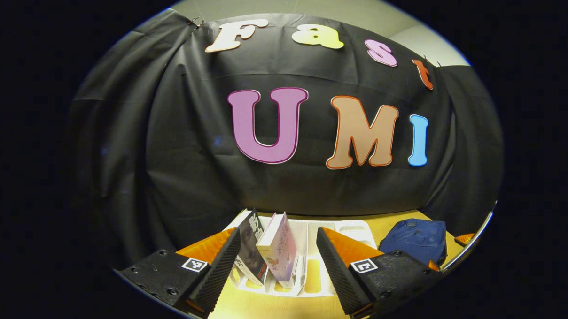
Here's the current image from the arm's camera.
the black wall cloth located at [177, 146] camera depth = 50.7 cm.
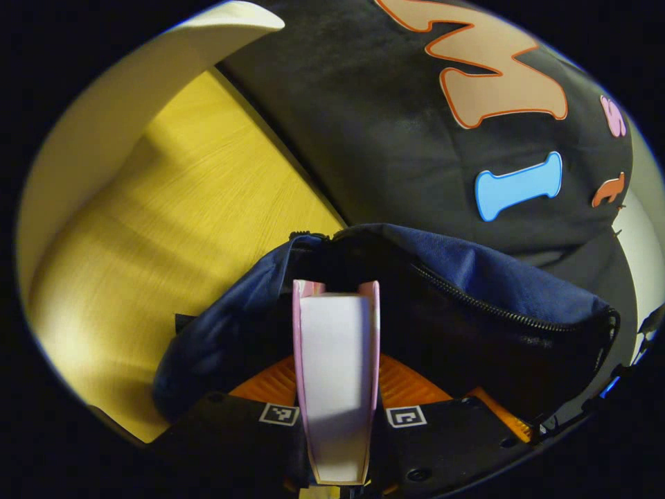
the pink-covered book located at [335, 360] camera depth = 8.2 cm.
